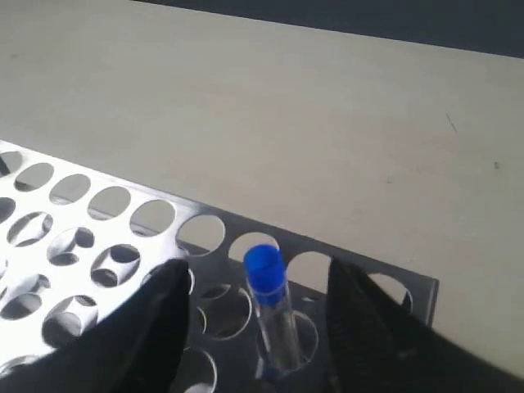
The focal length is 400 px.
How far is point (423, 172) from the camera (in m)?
0.31
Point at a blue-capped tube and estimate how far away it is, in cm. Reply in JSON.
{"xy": [264, 266], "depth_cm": 12.0}
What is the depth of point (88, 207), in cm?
19.4
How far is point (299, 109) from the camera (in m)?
0.39
